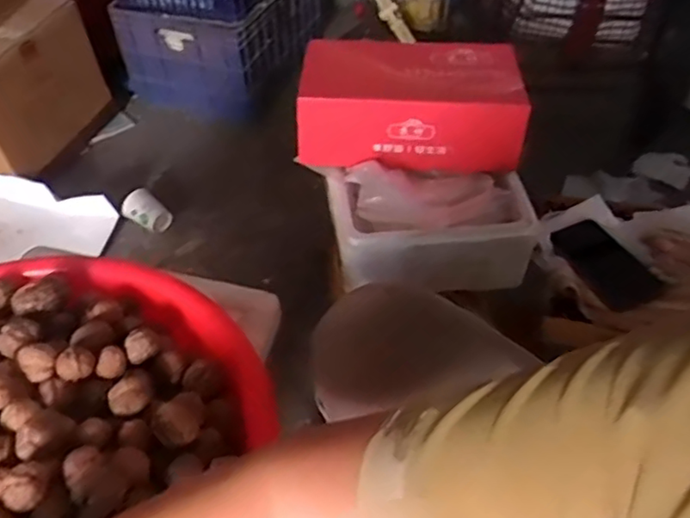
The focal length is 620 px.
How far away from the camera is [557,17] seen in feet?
3.96

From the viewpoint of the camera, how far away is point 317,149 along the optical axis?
761 millimetres

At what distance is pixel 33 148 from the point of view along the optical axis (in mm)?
1280

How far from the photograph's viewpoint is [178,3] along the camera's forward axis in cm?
131.1

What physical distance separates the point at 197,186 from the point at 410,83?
2.680ft

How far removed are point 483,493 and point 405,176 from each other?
54.3 centimetres

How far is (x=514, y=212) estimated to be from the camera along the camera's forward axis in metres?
0.76

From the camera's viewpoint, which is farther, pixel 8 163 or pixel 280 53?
pixel 280 53

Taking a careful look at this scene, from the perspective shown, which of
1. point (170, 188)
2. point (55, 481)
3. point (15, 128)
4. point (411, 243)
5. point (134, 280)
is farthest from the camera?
point (170, 188)

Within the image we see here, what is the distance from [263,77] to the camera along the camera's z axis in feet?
4.53

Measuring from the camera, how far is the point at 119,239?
4.236ft

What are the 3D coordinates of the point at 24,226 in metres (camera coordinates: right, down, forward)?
(-0.657, -0.066, 1.274)

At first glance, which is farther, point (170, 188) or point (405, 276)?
point (170, 188)

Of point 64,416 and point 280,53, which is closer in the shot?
point 64,416

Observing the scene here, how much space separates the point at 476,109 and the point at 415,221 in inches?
7.01

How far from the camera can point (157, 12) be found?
135.3 cm

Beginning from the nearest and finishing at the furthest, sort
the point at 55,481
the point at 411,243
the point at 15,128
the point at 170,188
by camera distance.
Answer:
the point at 55,481, the point at 411,243, the point at 15,128, the point at 170,188

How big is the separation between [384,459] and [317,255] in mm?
1146

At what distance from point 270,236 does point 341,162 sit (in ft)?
2.32

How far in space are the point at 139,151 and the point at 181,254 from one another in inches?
12.44

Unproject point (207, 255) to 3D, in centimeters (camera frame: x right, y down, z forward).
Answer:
(-28.5, -0.6, 128.8)

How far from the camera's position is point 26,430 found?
1.583ft

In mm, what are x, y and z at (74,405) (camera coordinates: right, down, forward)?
(-227, 123, 522)
